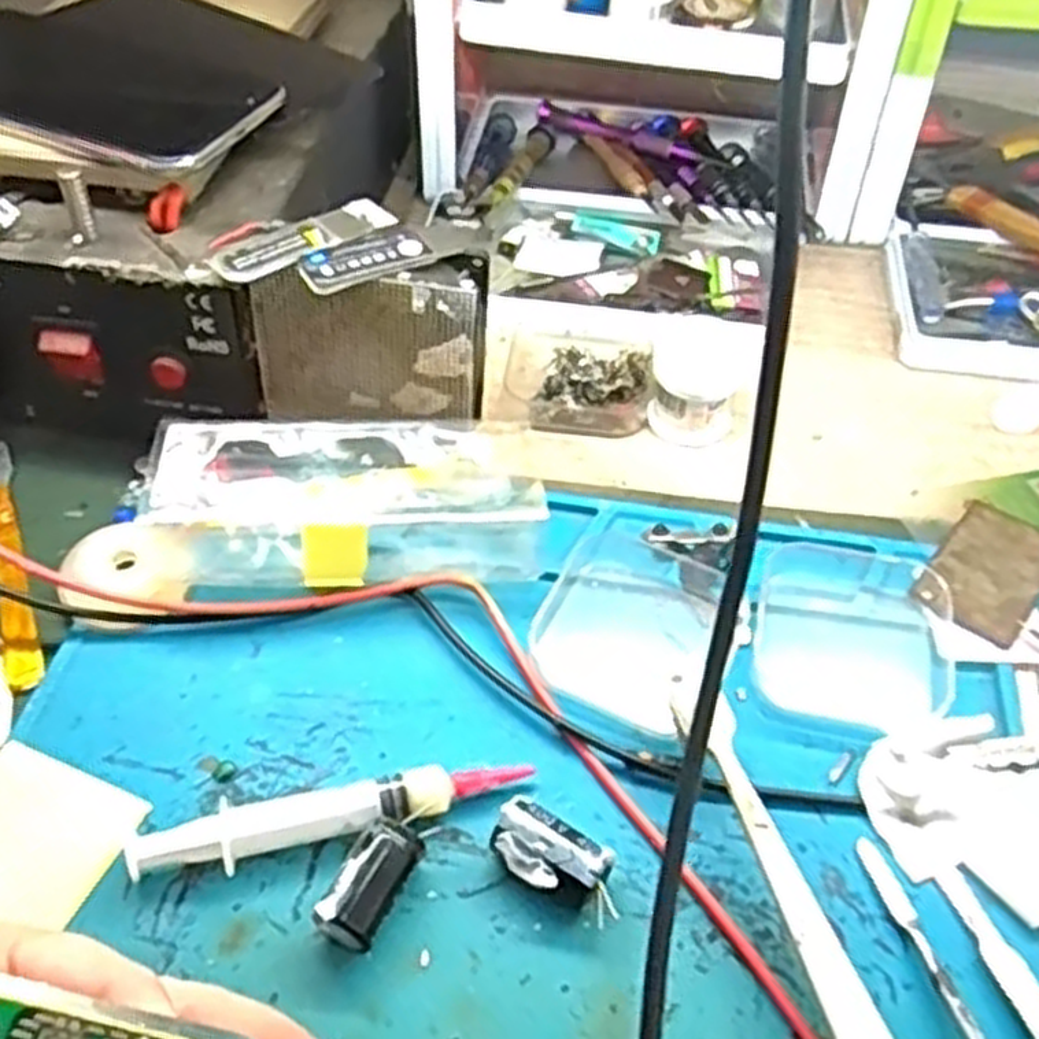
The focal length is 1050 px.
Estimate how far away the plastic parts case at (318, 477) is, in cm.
36.9
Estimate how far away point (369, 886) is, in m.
0.280
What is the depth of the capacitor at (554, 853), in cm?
29.4
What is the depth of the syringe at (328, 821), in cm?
30.4
